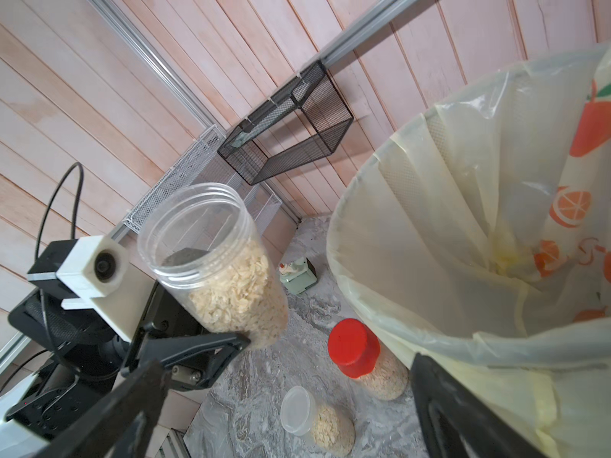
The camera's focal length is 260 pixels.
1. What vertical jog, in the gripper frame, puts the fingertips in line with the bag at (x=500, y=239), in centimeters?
7.6 cm down
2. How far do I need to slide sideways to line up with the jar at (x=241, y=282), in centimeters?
3.3 cm left
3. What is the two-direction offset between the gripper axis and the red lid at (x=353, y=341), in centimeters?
8.4 cm right / 20.5 cm down
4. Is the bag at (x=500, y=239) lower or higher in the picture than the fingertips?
Higher
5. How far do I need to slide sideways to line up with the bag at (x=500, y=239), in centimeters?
27.1 cm right
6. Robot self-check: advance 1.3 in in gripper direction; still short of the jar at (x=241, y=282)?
Yes
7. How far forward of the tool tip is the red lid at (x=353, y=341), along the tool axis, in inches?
Roughly 7.5 in
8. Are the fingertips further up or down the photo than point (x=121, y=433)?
Up
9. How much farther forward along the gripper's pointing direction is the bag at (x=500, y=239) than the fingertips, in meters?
Roughly 0.231 m
